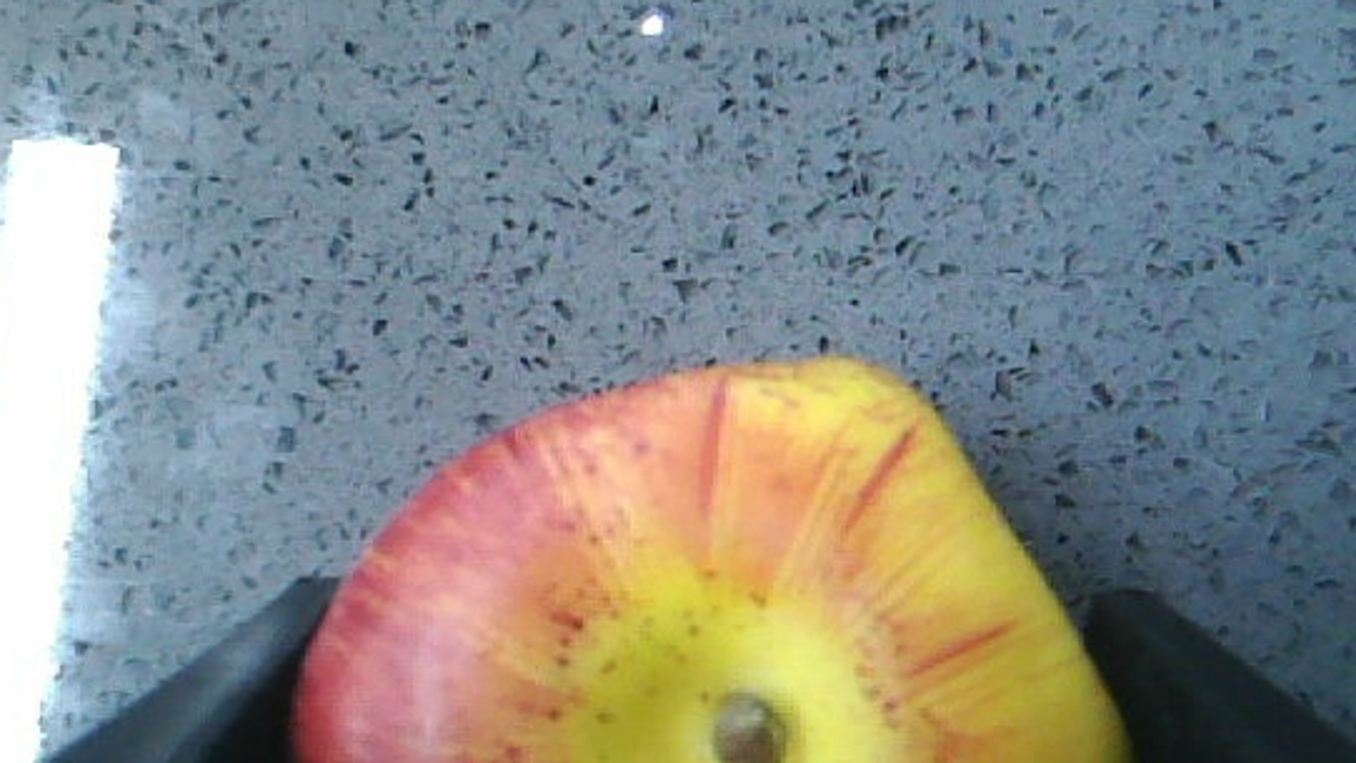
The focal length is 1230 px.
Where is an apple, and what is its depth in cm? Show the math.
Position in the image: (701, 704)
Opposite edges: (301, 681), (1099, 681)
Size in the image = 1099 - 301 = 798 px
Physical size ~ 6.0 cm
Distance = focal length * physical size / size in the image = 1230 * 6.0 / 798 = 9.2 cm
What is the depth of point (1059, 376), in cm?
16.0
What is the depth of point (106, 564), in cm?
15.2
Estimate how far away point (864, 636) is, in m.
0.089
